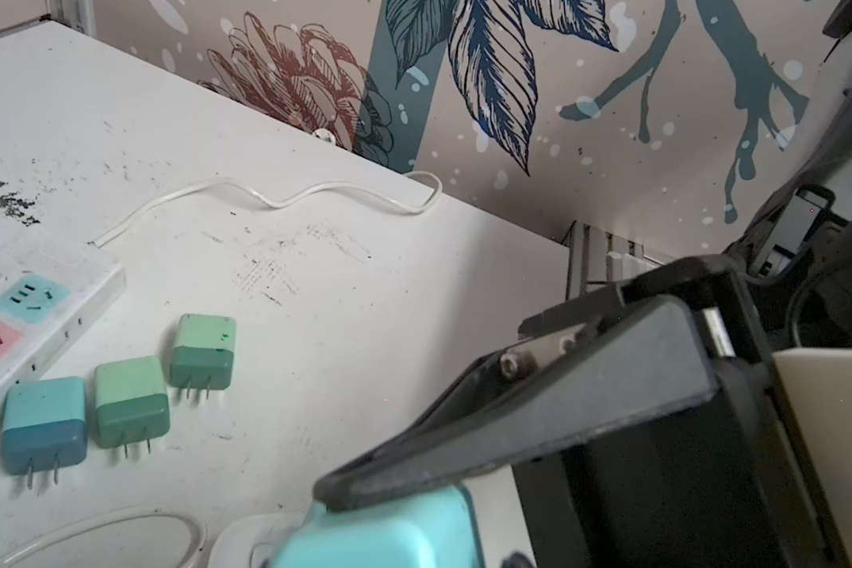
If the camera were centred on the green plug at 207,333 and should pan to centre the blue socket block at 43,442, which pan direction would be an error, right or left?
right
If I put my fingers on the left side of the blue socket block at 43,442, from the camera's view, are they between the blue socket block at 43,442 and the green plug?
no
